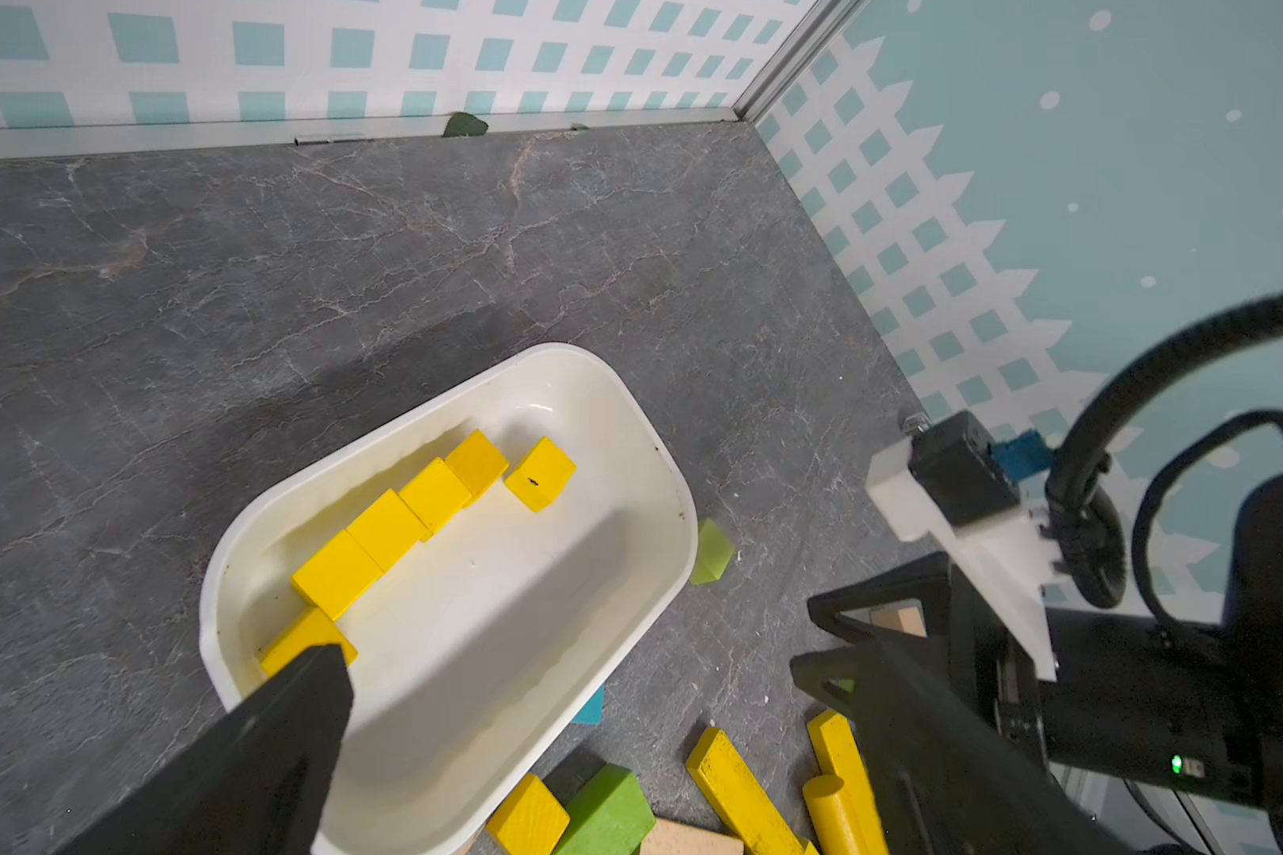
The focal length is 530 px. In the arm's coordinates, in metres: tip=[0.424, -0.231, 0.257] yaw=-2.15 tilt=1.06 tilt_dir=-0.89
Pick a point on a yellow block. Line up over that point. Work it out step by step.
Yellow block: pixel (725, 779)
Spot straight below the gripper: (382, 690)
Error right in the image: about 0.213 m
Error up in the image: about -0.047 m
Image right, in the arm's axes = (cos(yaw), sin(yaw)) = (cos(-2.15), sin(-2.15)) = (-0.547, -0.837)
Image up, in the arm's axes = (-sin(yaw), cos(yaw)) = (0.837, -0.547)
Move = error right * image right + error up * image up = 0.213 * (-0.547, -0.837) + (-0.047) * (0.837, -0.547) = (-0.156, -0.153) m
Target = tip + move = (0.424, -0.231) + (-0.156, -0.153) = (0.268, -0.384) m
Length of the move = sqrt((-0.156)^2 + (-0.153)^2) = 0.219 m
Lined up before moving (within 0.02 m)? 0.219 >= 0.02, so no
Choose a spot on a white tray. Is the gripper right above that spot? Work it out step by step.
White tray: pixel (502, 621)
Spot straight below the gripper: (382, 690)
Error right in the image: about 0.063 m
Error up in the image: about 0.034 m
Image right, in the arm's axes = (cos(yaw), sin(yaw)) = (cos(-2.15), sin(-2.15)) = (-0.547, -0.837)
Image up, in the arm's axes = (-sin(yaw), cos(yaw)) = (0.837, -0.547)
Move = error right * image right + error up * image up = 0.063 * (-0.547, -0.837) + 0.034 * (0.837, -0.547) = (-0.006, -0.071) m
Target = tip + move = (0.424, -0.231) + (-0.006, -0.071) = (0.418, -0.302) m
Length of the move = sqrt((-0.006)^2 + (-0.071)^2) = 0.071 m
Lined up (within 0.02 m)? 0.071 >= 0.02, so no
